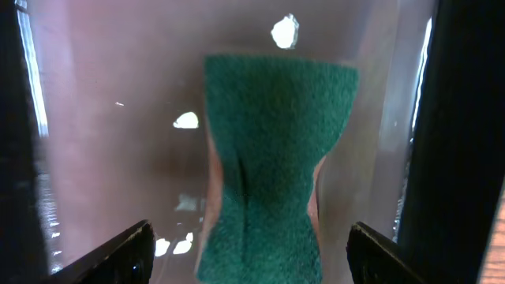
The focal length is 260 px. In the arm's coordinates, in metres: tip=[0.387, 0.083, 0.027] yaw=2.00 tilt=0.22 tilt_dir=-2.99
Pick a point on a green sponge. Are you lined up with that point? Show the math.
Green sponge: pixel (276, 134)
Going straight down, the gripper lands at: (249, 234)
Offset right in the image ~ 0.009 m
Offset up in the image ~ 0.038 m
Image right, in the arm's axes = (cos(yaw), sin(yaw)) = (cos(2.00), sin(2.00)) = (-0.416, 0.909)
Image up, in the arm's axes = (-sin(yaw), cos(yaw)) = (-0.909, -0.416)
Move = offset right * image right + offset up * image up = 0.009 * (-0.416, 0.909) + 0.038 * (-0.909, -0.416) = (-0.038, -0.008) m
Goal = tip + move = (0.387, 0.083) + (-0.038, -0.008) = (0.349, 0.075) m
Length of the move = sqrt((-0.038)**2 + (-0.008)**2) = 0.039 m
Lined up (within 0.02 m)? 0.039 >= 0.02, so no
